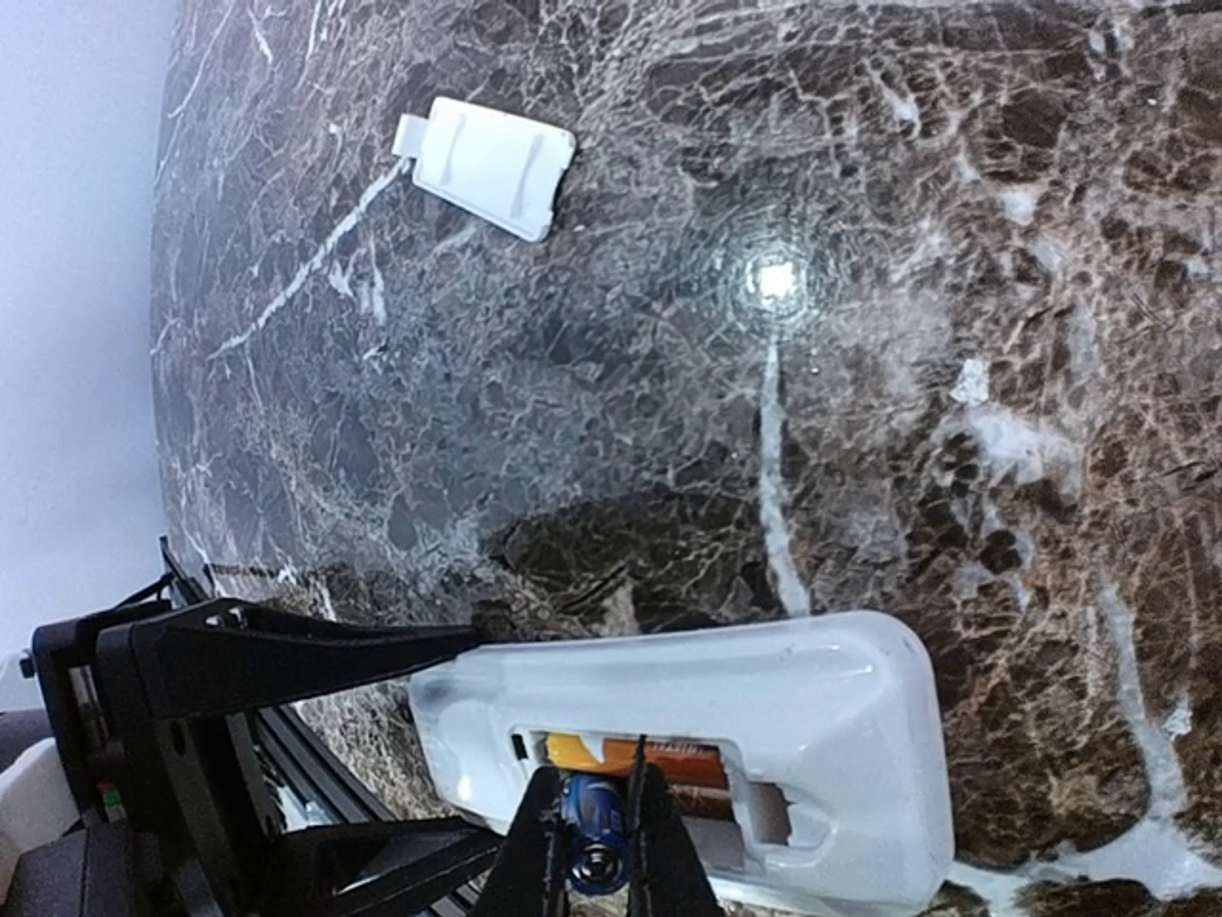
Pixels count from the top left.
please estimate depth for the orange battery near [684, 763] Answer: 0.095 m.
